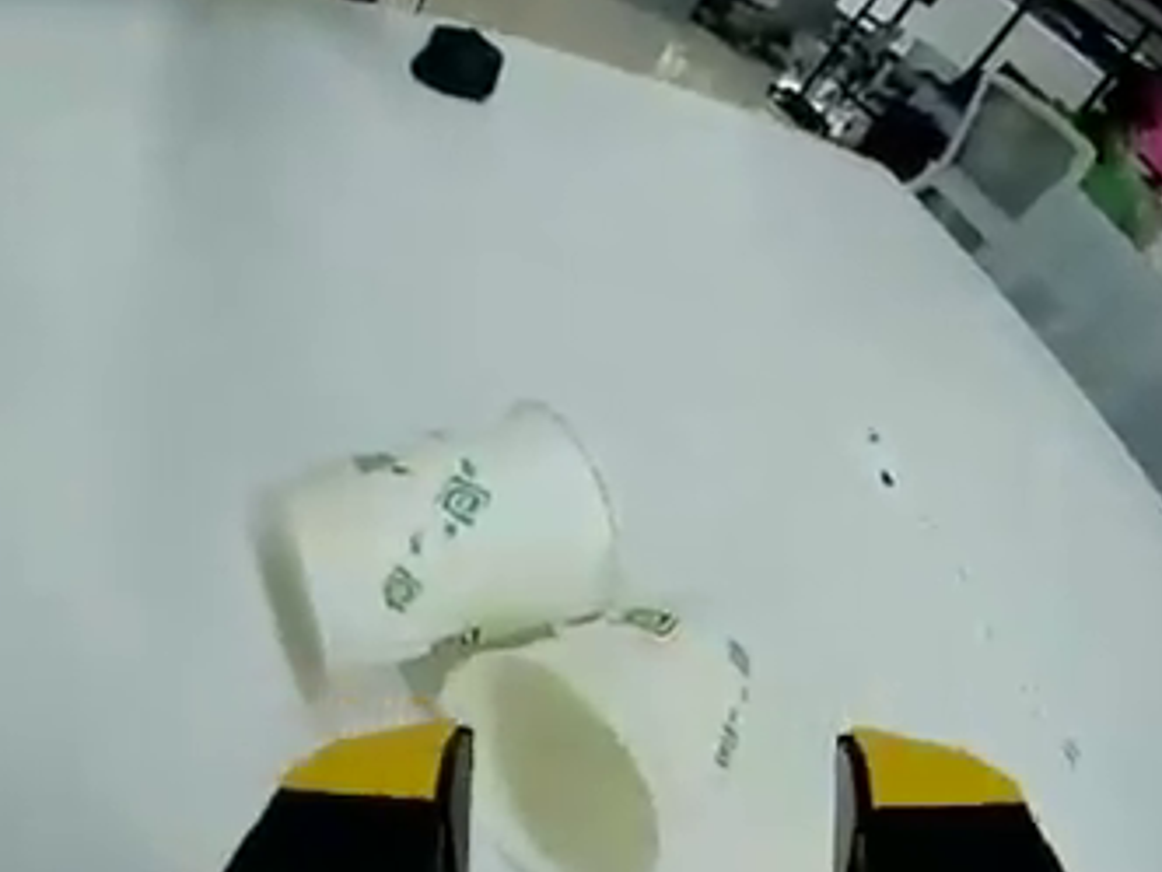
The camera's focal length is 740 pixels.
Before I do anything, I need to know how wide the white paper cup near (453, 537) is.
Answer:
About 5.0cm.
